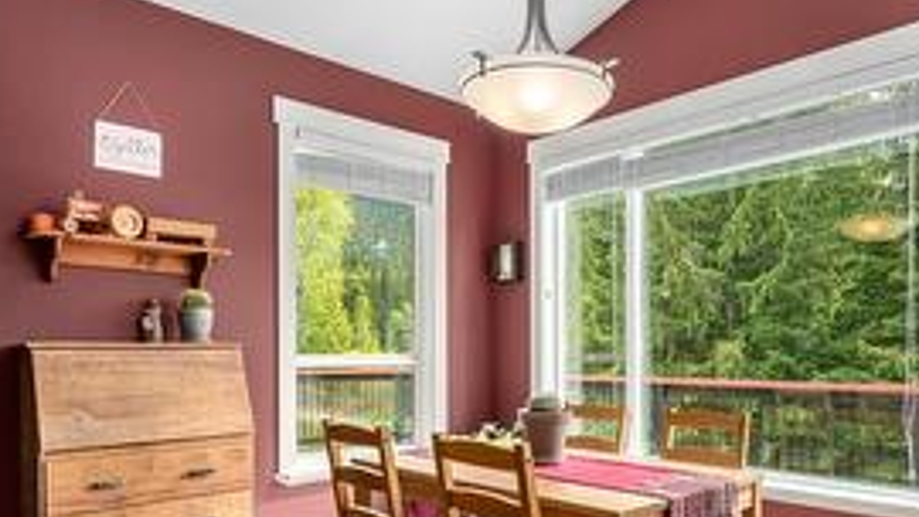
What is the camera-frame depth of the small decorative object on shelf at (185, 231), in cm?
335.0
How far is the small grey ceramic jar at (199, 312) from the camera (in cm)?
336.9
